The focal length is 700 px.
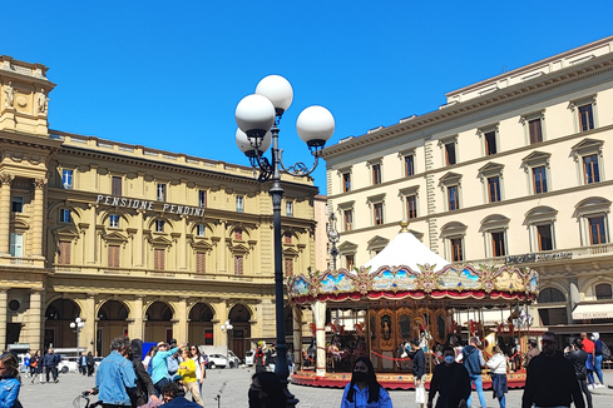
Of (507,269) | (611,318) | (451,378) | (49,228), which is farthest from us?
(49,228)

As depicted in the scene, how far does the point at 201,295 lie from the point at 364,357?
46.1 metres

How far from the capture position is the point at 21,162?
40.8 meters

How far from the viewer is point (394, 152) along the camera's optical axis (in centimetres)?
4915

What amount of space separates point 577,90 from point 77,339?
35.2 metres

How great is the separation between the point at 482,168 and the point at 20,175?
91.7ft

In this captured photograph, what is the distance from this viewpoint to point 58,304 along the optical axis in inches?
1860

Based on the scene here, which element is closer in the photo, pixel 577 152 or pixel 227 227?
pixel 577 152

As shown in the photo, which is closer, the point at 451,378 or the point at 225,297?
the point at 451,378

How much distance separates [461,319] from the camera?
4639cm

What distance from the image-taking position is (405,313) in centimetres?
2624

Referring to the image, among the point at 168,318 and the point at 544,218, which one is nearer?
the point at 544,218

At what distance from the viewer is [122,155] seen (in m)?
49.3

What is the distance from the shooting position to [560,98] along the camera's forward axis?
133 ft

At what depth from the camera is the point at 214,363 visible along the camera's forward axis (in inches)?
1673

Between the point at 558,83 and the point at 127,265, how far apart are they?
3007 centimetres

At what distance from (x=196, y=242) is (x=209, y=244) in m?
1.40

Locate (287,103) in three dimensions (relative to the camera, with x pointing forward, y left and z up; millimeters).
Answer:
(11041, 302, 1587)

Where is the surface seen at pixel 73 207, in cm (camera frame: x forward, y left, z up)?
(4651, 1583, -22)

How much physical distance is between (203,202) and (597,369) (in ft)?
118

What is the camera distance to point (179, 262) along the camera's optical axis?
5138 centimetres

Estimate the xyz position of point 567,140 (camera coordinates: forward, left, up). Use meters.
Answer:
(40.27, -14.34, 3.51)

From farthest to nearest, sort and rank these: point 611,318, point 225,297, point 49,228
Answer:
point 225,297 → point 49,228 → point 611,318
